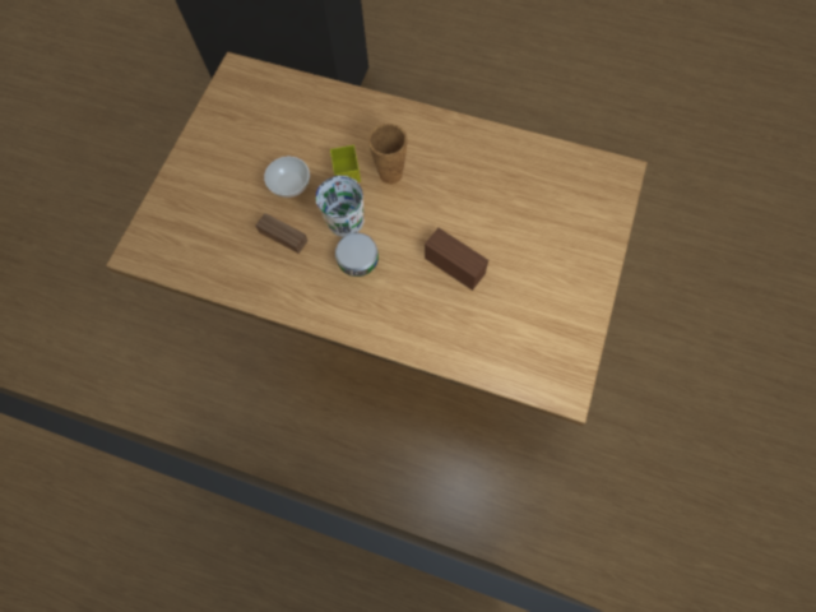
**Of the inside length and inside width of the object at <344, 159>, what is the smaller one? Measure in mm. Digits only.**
49

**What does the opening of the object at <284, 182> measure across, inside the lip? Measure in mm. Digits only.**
90

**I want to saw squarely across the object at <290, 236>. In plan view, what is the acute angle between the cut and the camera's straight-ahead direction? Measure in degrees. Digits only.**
30

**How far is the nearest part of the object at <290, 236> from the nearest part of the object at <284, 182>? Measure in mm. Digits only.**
47

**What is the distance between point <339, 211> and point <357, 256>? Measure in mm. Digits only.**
132

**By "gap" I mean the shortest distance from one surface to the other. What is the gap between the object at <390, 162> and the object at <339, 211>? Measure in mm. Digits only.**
63

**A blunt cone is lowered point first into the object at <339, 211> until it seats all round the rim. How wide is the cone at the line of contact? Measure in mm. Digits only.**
88

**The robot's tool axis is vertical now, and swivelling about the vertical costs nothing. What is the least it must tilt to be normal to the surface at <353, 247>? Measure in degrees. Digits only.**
0

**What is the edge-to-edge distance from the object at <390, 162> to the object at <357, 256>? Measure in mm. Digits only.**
137

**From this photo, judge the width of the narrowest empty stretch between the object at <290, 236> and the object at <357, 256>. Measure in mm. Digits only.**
69

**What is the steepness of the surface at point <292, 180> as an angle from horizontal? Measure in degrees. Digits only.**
1

